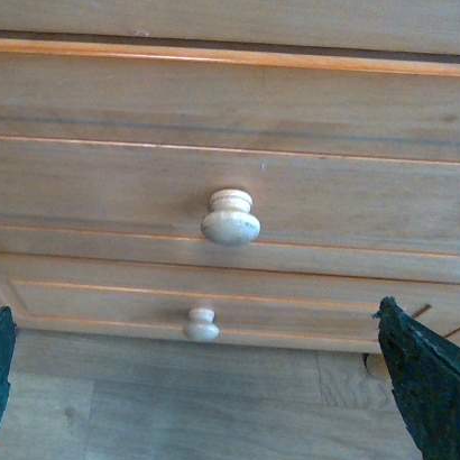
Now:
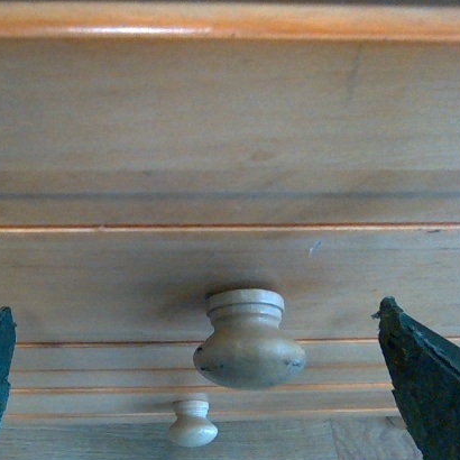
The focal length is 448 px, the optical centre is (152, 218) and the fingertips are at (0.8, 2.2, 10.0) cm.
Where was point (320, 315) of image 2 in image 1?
[277, 217]
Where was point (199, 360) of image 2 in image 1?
[202, 227]
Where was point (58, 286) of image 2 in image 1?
[132, 182]
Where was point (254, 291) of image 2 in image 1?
[234, 190]
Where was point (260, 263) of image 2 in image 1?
[238, 172]
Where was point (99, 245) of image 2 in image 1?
[157, 155]
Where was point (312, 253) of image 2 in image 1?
[263, 167]
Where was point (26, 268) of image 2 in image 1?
[117, 168]
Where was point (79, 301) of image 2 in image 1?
[141, 194]
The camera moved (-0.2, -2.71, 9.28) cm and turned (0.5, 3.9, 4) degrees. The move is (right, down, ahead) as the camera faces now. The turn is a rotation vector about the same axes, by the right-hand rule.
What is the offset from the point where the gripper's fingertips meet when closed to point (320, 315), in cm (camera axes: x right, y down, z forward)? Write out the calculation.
Match in image 1: (277, 217)
Lens distortion: small
With the camera's turn undone = (277, 217) rotated by (-0.5, -3.9, -4) degrees = (244, 213)
Shift in y = 213 - 315 = -102 px
Pixels from centre = 213 - 218 = -5 px
Depth = (focal length * move down - pixels from centre * move ahead) / shift = (448 * (-2.71) - (-5) * 9.28) / (-102) = (-1214.08 - (-46.4)) / (-102) = -1167.68 / (-102) = 11.4 cm
Right of the camera = (x - centre x) * depth / focal length = (320 - 152) * 11.4 / 448 = 4.3 cm
Down from the camera = (y - centre y) * depth / focal length = (315 - 218) * 11.4 / 448 = 2.5 cm
From the fingertips = (right, down, depth) - fingertips = (4.3, 2.5, 11.4) - (0.8, 2.2, 10.0) = (3.5, 0.3, 1.4) cm
Between the fingers? maybe
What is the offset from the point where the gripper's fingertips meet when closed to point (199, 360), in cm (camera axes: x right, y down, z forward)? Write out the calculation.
Match in image 1: (202, 227)
Lens distortion: small
With the camera's turn undone = (202, 227) rotated by (-0.5, -3.9, -4) degrees = (172, 228)
Shift in y = 228 - 360 = -132 px
Pixels from centre = 228 - 218 = 10 px
Depth = (focal length * move down - pixels from centre * move ahead) / shift = (448 * (-2.71) - 10 * 9.28) / (-132) = (-1214.08 - 92.8) / (-132) = -1306.88 / (-132) = 9.9 cm
Right of the camera = (x - centre x) * depth / focal length = (199 - 152) * 9.9 / 448 = 1.0 cm
Down from the camera = (y - centre y) * depth / focal length = (360 - 218) * 9.9 / 448 = 3.1 cm
From the fingertips = (right, down, depth) - fingertips = (1.0, 3.1, 9.9) - (0.8, 2.2, 10.0) = (0.2, 0.9, -0.1) cm
Between the fingers? yes
